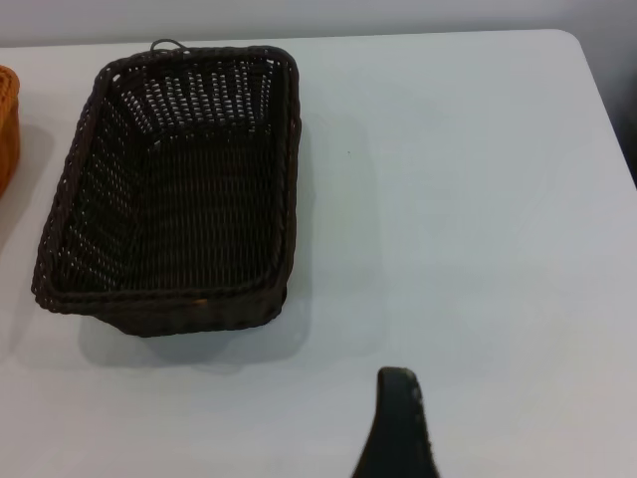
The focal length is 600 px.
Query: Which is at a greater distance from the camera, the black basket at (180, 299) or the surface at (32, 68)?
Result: surface at (32, 68)
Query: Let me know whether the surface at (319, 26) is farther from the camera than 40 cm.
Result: Yes
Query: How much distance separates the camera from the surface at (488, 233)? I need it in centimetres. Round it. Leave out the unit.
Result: 56
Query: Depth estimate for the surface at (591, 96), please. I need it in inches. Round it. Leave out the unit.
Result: 26
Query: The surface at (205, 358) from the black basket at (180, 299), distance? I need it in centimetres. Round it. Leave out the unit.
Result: 9
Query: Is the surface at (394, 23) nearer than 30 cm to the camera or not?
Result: No
